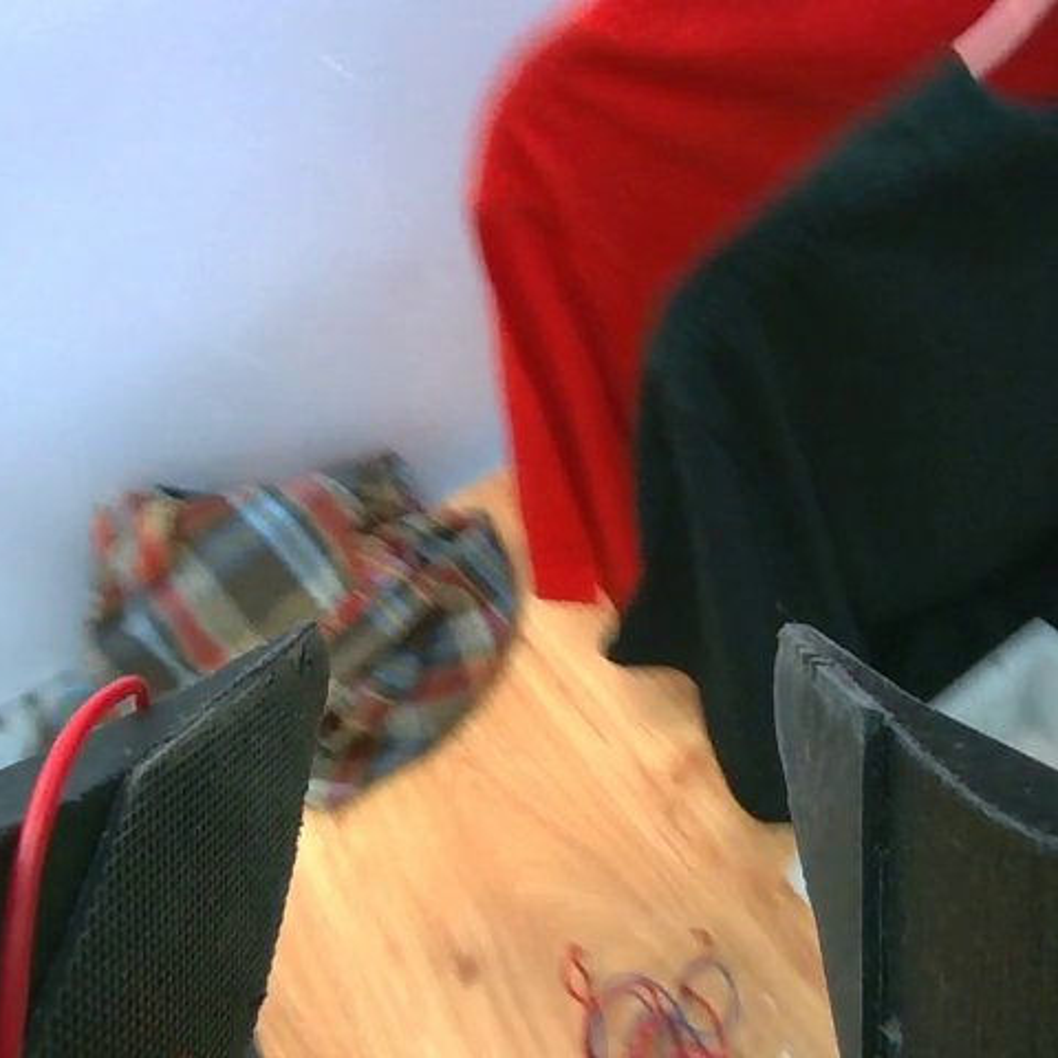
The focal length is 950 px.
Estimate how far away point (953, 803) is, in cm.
7.9
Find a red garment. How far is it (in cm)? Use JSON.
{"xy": [673, 100], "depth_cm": 37.4}
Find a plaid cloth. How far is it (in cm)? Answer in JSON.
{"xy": [322, 549], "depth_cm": 59.8}
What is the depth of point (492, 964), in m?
0.512
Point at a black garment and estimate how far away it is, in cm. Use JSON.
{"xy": [1006, 362], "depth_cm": 36.4}
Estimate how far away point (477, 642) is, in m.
0.636
